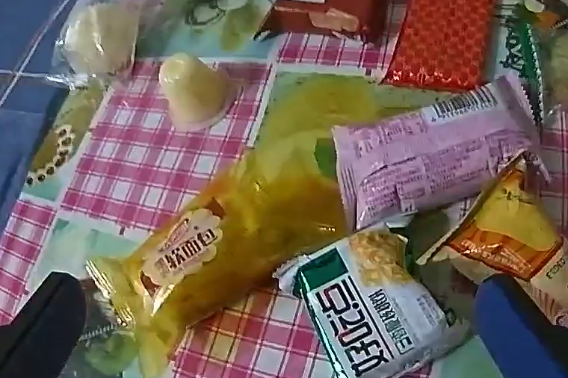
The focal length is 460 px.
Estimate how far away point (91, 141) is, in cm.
30.9
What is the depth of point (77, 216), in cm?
28.0
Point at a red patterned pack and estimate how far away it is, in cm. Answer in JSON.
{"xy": [440, 51], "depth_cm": 25.1}
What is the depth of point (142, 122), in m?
0.30
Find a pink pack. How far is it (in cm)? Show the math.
Position in the image: (436, 155)
Opposite edges: (423, 107), (450, 203)
Span in pixels = sqrt((450 - 423)**2 + (203 - 107)**2) = 100 px
Physical span ~ 4.7 cm
Depth = focal length * physical span / span in pixels = 460 * 4.7 / 100 = 21.6 cm
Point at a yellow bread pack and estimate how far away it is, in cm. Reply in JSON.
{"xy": [507, 233], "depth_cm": 16.0}
